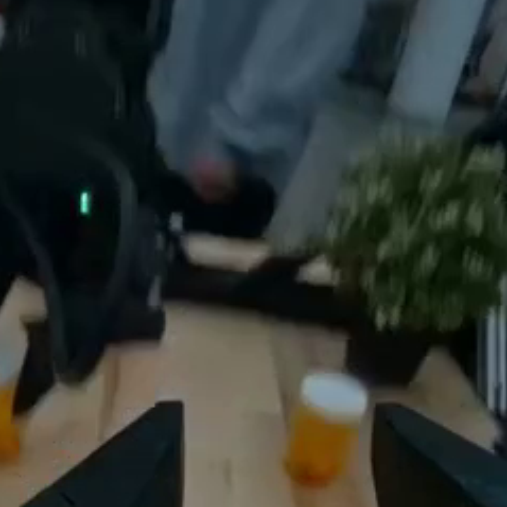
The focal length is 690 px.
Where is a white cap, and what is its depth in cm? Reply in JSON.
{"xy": [334, 391], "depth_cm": 46.9}
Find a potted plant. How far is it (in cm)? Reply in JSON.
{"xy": [418, 249], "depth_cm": 50.4}
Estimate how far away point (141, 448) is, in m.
0.085
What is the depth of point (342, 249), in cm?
54.2
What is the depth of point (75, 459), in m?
0.451
